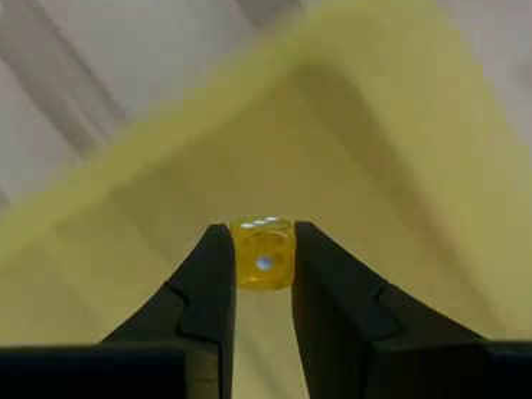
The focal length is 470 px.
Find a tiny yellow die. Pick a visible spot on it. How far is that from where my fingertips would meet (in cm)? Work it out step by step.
Where the fingertips would meet: at (273, 251), depth ~ 10.9 cm
Tiny yellow die: at (261, 254), depth ~ 10.0 cm
Forward = object depth - fingertip depth = 10.0 - 10.9 = -0.9 cm
Right of the fingertips ~ -0.3 cm
Down from the fingertips ~ -0.1 cm
Total distance = sqrt(forward**2 + right**2 + down**2) = sqrt((-0.9)**2 + (-0.3)**2 + (-0.1)**2) = 1.0 cm
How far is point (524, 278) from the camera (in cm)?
17.3
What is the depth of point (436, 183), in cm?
17.0
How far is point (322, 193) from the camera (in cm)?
17.2
